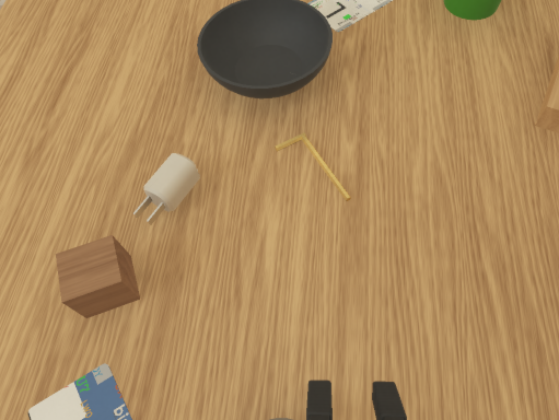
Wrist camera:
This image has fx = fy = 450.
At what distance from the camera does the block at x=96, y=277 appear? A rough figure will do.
~0.30 meters
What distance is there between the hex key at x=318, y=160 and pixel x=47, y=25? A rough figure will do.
~0.33 meters
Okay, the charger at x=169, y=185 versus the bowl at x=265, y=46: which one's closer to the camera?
the charger
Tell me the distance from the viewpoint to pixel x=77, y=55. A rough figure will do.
~0.46 meters
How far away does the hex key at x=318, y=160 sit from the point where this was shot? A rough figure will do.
~0.37 meters
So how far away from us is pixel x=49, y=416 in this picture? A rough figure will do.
~0.29 meters
